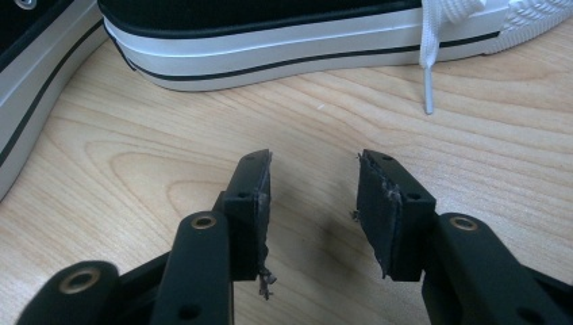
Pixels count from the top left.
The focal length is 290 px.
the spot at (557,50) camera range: 14 centimetres
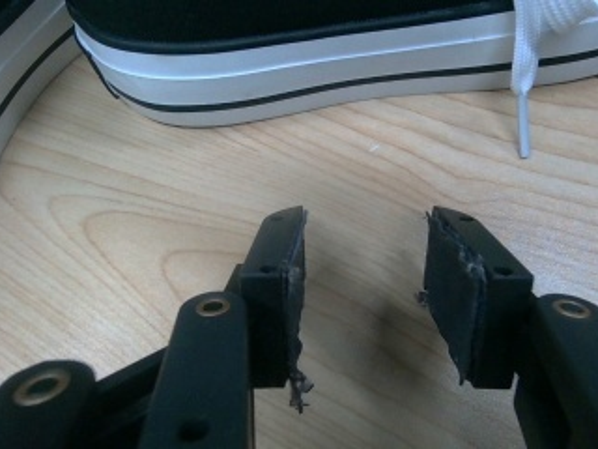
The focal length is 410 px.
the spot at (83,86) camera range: 15 centimetres
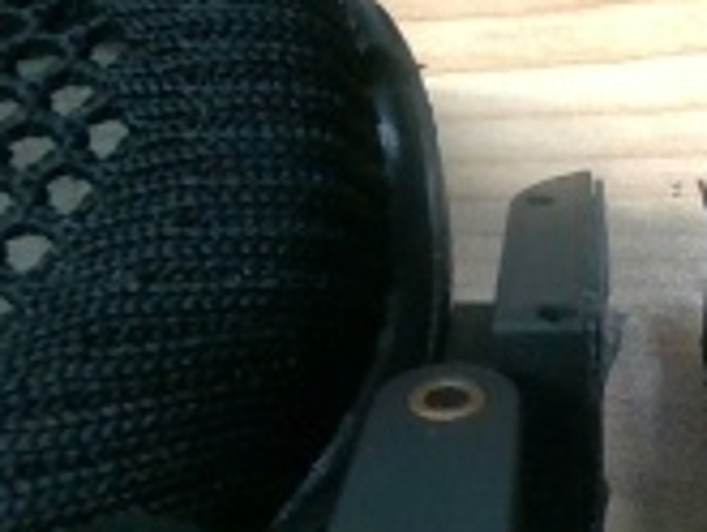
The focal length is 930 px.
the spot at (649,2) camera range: 13 centimetres
